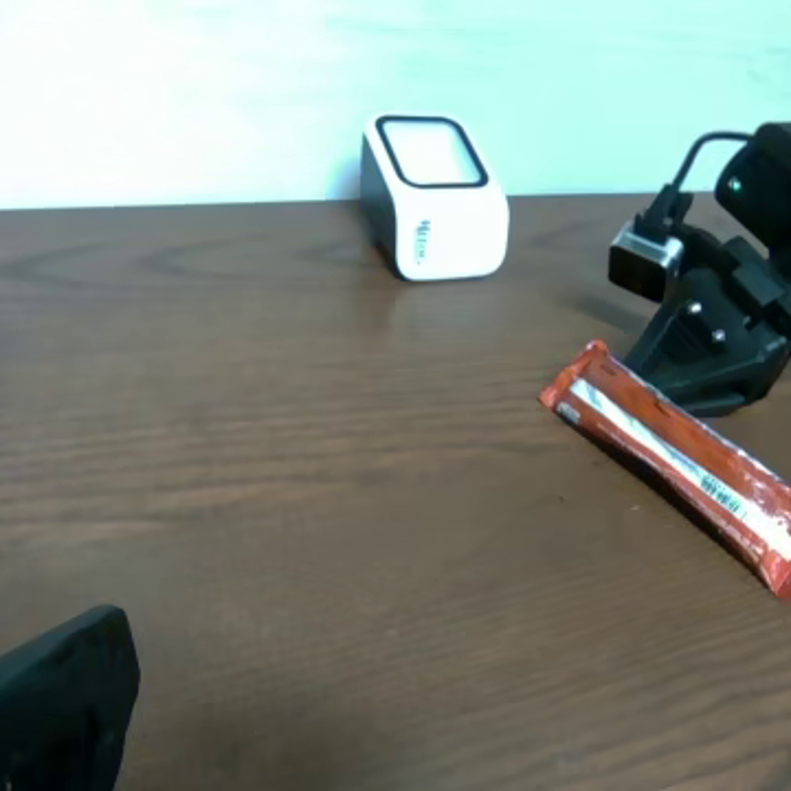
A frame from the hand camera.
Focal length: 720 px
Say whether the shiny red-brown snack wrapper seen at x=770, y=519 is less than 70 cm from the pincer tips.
Yep.
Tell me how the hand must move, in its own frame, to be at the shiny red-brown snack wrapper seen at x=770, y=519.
14.2 cm to the right, then 12.9 cm down, then 20.8 cm forward.
